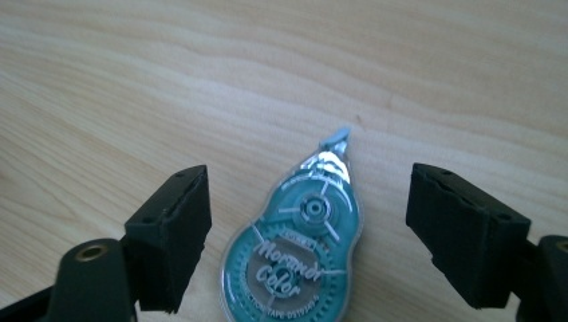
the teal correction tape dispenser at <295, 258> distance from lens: 11.1 cm.
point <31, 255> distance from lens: 13.1 cm.
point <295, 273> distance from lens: 10.9 cm.
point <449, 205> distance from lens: 7.6 cm.
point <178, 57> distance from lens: 16.8 cm.
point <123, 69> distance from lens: 16.7 cm.
